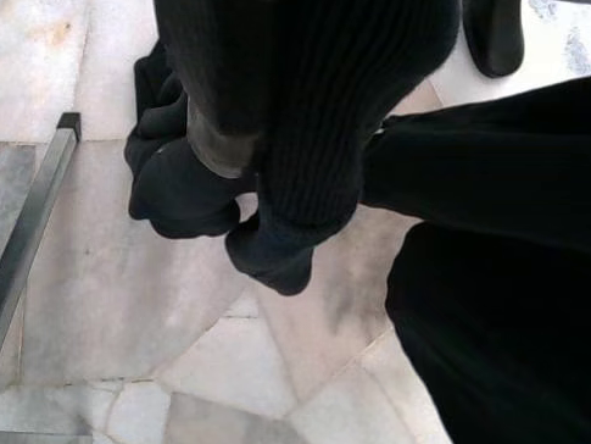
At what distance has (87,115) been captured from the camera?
57.1 cm

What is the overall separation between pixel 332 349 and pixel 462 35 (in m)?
0.44

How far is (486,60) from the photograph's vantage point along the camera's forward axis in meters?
0.62

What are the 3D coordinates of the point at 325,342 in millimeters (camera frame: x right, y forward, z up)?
(40, 658, -161)

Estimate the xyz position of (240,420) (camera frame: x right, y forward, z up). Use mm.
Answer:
(-74, 654, -267)

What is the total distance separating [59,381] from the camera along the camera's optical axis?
60.4 centimetres

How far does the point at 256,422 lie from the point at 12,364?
0.33 meters

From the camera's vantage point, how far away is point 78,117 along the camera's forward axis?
1.844 feet

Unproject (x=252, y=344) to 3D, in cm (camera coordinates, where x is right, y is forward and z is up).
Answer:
(-5.7, 64.3, -16.2)

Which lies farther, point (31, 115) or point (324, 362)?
point (324, 362)

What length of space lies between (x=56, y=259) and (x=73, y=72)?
0.758ft

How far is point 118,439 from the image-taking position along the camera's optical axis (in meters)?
0.63

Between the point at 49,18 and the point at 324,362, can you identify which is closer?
the point at 49,18

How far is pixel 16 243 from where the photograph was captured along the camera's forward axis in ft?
1.31

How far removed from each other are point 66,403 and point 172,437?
0.478 ft

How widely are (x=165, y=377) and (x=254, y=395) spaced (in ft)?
0.40

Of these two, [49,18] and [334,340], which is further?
[334,340]

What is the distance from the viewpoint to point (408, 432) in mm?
692

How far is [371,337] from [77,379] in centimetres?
38.8

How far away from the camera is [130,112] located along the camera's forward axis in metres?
0.58

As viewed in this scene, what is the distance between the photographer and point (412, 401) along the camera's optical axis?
2.250 feet
